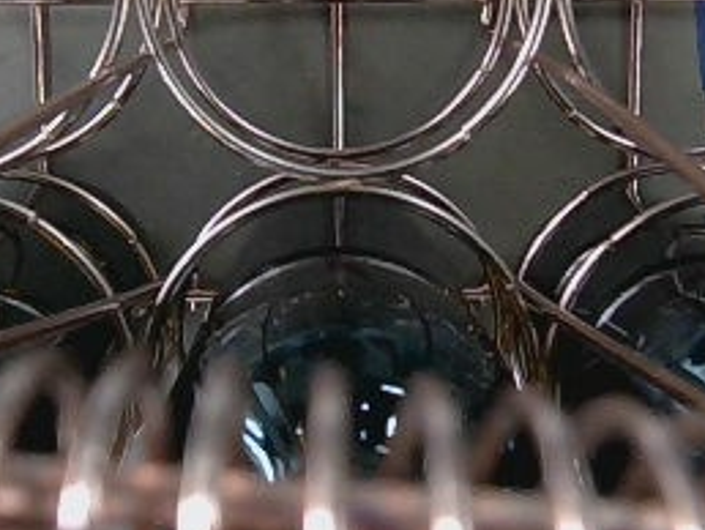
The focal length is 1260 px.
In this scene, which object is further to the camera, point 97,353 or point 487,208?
point 487,208

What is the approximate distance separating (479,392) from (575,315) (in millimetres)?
48

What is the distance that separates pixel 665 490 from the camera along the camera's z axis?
0.147 metres

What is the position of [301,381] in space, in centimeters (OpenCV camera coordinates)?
(-0.9, 2.0, 21.8)

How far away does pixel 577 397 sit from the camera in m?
0.263

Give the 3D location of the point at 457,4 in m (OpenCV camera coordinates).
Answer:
(0.031, -0.076, 0.367)

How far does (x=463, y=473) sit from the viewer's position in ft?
0.634

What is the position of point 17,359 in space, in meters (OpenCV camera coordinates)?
(-0.063, 0.018, 0.237)

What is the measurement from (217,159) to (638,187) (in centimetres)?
12.5

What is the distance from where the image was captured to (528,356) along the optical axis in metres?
0.308

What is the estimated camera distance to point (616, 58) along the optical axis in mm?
371

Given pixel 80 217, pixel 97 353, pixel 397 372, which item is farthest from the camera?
pixel 80 217

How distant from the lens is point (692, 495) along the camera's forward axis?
137 mm

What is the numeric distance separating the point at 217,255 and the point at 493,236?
82 mm

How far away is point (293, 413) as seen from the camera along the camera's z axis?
21.7cm

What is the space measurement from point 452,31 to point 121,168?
4.15 inches

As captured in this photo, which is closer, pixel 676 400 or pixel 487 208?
pixel 676 400

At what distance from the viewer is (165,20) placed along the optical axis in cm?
36.5

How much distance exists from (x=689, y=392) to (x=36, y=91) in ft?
0.729

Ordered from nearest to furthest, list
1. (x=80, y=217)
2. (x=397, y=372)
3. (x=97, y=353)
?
(x=397, y=372) < (x=97, y=353) < (x=80, y=217)

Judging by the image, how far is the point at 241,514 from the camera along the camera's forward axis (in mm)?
116

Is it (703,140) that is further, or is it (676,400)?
(703,140)

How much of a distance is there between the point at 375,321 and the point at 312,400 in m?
0.021
